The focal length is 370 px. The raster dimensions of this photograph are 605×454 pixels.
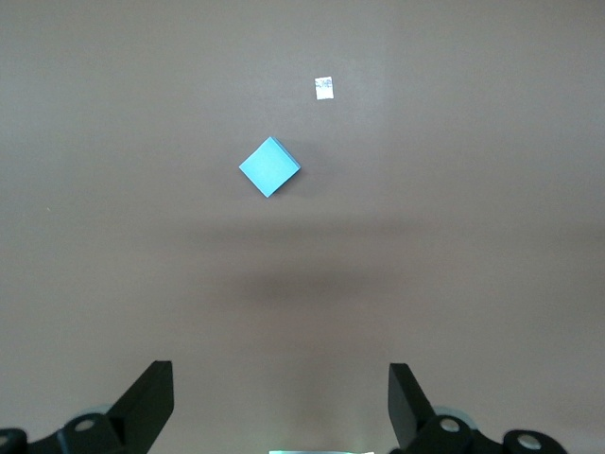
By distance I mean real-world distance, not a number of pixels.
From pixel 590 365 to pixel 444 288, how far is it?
0.994 ft

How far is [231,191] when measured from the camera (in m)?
0.577

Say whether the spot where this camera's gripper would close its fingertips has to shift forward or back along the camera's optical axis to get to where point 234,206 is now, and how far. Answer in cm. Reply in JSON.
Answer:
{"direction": "forward", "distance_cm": 41.7}

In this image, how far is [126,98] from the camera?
0.547 m

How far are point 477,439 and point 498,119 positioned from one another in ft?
1.810

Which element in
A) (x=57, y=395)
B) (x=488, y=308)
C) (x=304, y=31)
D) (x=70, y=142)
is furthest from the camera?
(x=57, y=395)

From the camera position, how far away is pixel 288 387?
0.655 m

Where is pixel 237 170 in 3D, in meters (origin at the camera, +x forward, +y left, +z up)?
(0.569, 0.105, 0.094)

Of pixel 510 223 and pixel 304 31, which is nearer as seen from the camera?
pixel 304 31

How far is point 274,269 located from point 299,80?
0.294m

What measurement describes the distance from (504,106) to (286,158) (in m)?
0.333

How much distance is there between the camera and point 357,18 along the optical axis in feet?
1.692

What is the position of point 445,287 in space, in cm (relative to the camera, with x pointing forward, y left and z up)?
(60.7, -23.3, -9.3)

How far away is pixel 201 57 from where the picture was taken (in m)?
0.531

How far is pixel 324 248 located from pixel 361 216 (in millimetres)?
78

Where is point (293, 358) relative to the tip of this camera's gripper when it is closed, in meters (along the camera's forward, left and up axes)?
(0.477, 0.011, -0.162)

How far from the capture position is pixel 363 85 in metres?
0.537

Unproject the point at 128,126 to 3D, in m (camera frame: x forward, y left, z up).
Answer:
(0.556, 0.271, 0.160)

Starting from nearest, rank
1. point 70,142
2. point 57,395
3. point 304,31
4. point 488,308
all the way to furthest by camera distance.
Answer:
1. point 304,31
2. point 70,142
3. point 488,308
4. point 57,395

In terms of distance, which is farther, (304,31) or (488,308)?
(488,308)

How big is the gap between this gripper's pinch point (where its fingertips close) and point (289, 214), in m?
0.428

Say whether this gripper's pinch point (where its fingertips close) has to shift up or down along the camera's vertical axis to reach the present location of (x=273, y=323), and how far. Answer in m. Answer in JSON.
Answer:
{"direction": "down", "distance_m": 0.095}

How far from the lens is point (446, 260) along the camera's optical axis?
596 mm

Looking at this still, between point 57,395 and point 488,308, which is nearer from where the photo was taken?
point 488,308

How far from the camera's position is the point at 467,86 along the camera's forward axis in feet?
1.753

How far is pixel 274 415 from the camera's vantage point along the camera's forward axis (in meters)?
0.669

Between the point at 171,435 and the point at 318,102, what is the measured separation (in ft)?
2.135
